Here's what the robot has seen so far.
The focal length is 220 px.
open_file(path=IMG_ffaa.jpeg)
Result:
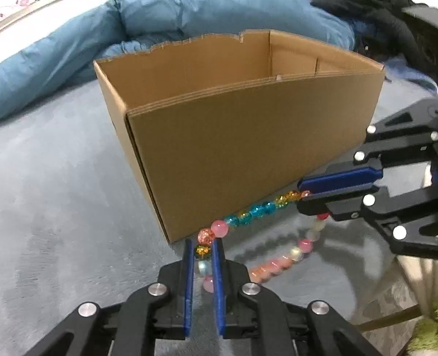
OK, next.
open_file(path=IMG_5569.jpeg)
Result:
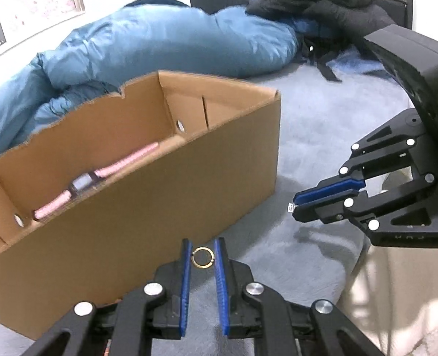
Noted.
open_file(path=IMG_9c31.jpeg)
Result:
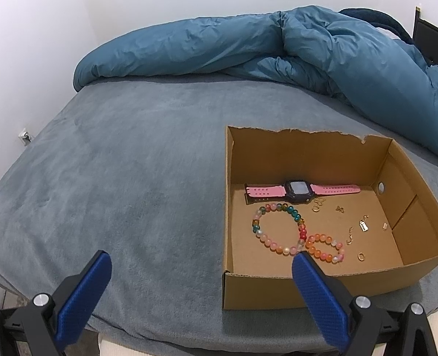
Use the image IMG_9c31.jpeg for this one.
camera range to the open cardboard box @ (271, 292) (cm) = 18.1
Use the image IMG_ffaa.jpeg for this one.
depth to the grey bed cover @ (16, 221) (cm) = 17.6
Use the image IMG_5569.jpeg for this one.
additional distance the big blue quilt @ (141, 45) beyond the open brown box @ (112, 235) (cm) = 29.1
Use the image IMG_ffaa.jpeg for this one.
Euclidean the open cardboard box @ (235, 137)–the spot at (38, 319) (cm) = 19.9
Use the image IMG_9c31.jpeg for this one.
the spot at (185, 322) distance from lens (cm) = 22.3
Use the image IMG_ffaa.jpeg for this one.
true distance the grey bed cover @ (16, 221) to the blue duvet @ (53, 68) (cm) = 49.5
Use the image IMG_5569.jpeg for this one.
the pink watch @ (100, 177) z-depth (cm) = 28.9
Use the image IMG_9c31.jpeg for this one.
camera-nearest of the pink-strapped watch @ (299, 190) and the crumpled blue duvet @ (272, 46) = pink-strapped watch
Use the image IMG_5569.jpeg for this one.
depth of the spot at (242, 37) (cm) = 46.5
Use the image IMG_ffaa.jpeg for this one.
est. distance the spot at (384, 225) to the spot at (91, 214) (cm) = 23.3
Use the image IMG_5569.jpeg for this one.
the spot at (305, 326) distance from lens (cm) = 5.6
